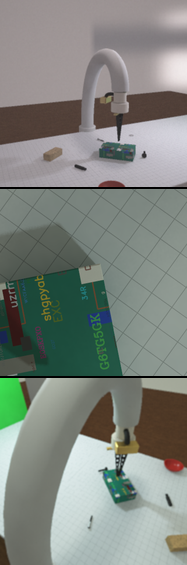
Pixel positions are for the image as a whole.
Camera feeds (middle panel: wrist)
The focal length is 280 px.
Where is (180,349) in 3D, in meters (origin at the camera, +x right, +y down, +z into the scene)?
(0.064, 0.049, 0.209)

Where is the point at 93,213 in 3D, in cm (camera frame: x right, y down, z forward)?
(0.0, -5.1, 20.8)

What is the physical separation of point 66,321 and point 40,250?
65 millimetres

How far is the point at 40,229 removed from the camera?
0.207 metres

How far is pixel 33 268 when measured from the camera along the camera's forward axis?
0.679ft

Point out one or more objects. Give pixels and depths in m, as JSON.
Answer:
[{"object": "box", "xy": [51, 333], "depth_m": 0.169}]

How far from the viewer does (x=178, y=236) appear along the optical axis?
20.9 centimetres

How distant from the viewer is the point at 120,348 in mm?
208

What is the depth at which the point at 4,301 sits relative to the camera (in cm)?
16.8

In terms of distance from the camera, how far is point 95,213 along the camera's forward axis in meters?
0.208

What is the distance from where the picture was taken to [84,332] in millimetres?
169

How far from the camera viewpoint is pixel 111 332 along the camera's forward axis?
16.9cm
